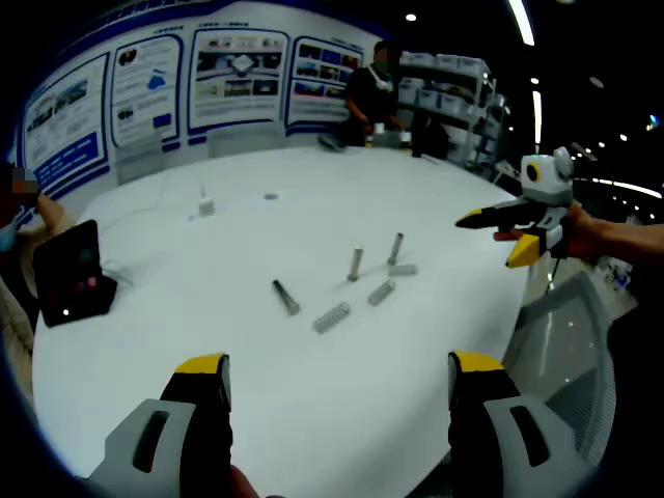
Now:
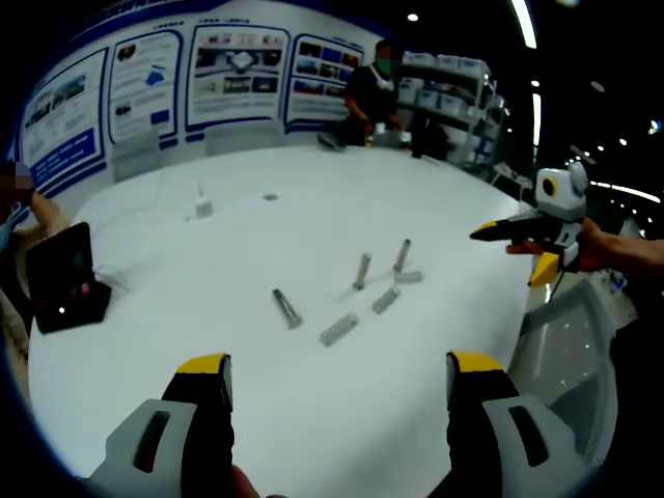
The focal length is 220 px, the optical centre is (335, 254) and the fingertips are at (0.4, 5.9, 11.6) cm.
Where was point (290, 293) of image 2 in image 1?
[288, 284]
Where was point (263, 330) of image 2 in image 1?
[261, 319]
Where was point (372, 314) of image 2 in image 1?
[368, 306]
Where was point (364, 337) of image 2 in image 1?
[360, 329]
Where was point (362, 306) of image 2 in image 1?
[357, 298]
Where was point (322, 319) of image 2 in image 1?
[318, 308]
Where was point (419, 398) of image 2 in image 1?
[419, 397]
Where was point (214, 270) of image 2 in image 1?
[215, 265]
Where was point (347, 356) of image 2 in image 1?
[341, 345]
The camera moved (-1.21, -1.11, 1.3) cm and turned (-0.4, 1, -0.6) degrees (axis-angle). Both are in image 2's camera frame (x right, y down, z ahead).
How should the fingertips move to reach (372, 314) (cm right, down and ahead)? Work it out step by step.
Same point in image 1: (368, 306)
Lens distortion: small
With the camera's turn undone = (368, 306) rotated by (0.4, -1, 0.6) degrees = (363, 305)
Shift in x = 363 - 372 = -9 px, too small to triangulate
Estimated depth: about 28.1 cm
Right of the camera: about 4.9 cm
Down from the camera: about 8.0 cm
Offset = (right, down, depth) - fingertips = (4.9, 8.0, 28.1) - (0.4, 5.9, 11.6) = (4.5, 2.1, 16.5) cm
Is that point where the fingertips would close? no
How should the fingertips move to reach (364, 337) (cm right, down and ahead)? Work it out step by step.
Same point in image 1: (360, 329)
Lens distortion: too large to triangulate
Estimated depth: about 25.1 cm
Right of the camera: about 3.5 cm
Down from the camera: about 10.1 cm
Offset = (right, down, depth) - fingertips = (3.5, 10.1, 25.1) - (0.4, 5.9, 11.6) = (3.1, 4.2, 13.5) cm
Is that point where the fingertips would close? no
